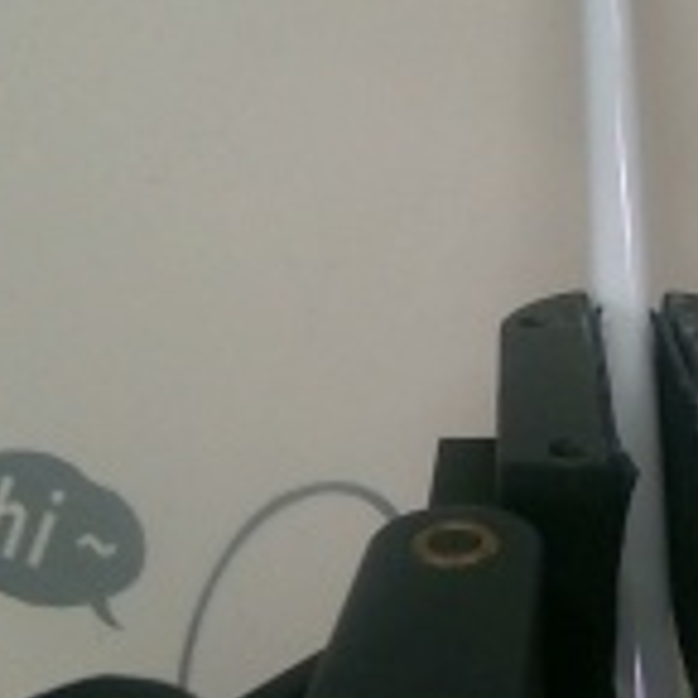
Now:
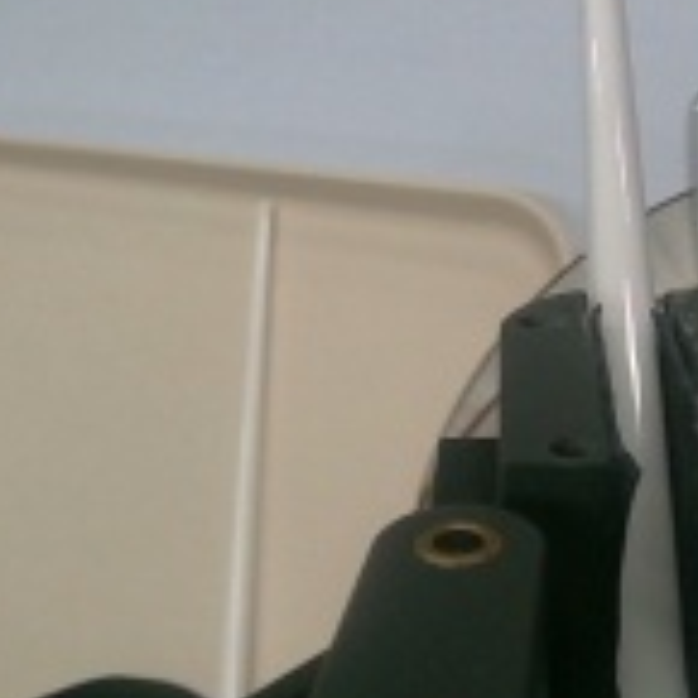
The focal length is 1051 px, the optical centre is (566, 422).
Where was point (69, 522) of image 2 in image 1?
[157, 82]
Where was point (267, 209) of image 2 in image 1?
out of view
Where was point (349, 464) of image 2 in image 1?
out of view
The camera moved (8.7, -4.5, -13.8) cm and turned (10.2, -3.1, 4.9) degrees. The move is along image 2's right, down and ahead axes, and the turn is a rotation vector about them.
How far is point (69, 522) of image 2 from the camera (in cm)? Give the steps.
Match in image 1: (157, 82)
Lens distortion: small
With the camera's turn undone = (157, 82) rotated by (-10.2, 3.1, -4.9) degrees = (217, 315)
Parallax in y = 315 - 522 = -207 px
Pixels from centre = 315 - 422 = -107 px
Depth = (focal length * move down - pixels from centre * move ahead) / parallax = (1051 * (-4.5) - (-107) * (-13.8)) / (-207) = (-4729.5 - 1476.6) / (-207) = -6206.1 / (-207) = 30.0 cm
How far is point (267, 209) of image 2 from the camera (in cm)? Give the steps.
Match in image 1: out of view, so can't triangulate
Estimated depth: about 31.8 cm
